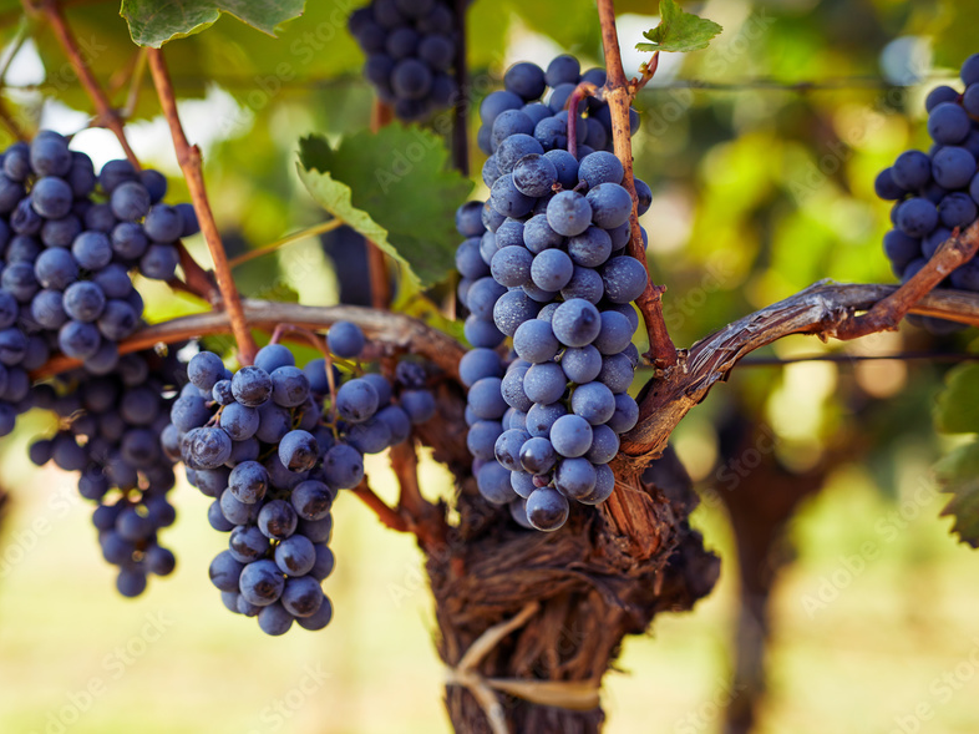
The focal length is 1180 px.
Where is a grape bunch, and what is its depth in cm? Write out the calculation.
Pixel: (549, 303)
Endpoints: (549, 64), (549, 527)
Apparent span = 527 - 64 = 463 px
Physical span ≈ 15.8 cm
Depth = focal length · physical span / apparent span = 1180 · 15.8 / 463 = 40.3 cm
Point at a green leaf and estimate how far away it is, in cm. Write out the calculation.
Pixel: (391, 195)
Endpoints: (309, 136), (456, 244)
Apparent span = √((456 - 309)² + (244 - 136)²) = 182 px
Physical span ≈ 8.2 cm
Depth = focal length · physical span / apparent span = 1180 · 8.2 / 182 = 53.2 cm
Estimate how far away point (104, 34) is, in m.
0.68
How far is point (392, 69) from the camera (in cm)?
57.4
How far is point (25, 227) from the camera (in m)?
0.50
